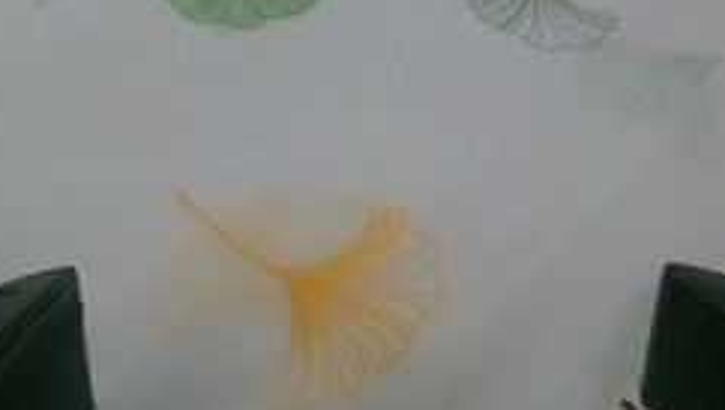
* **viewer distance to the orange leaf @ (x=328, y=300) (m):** 0.15
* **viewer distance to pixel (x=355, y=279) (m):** 0.15
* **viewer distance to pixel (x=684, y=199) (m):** 0.19
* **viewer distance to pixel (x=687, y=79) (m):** 0.21
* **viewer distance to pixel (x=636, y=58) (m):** 0.21
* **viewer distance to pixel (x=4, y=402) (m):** 0.07
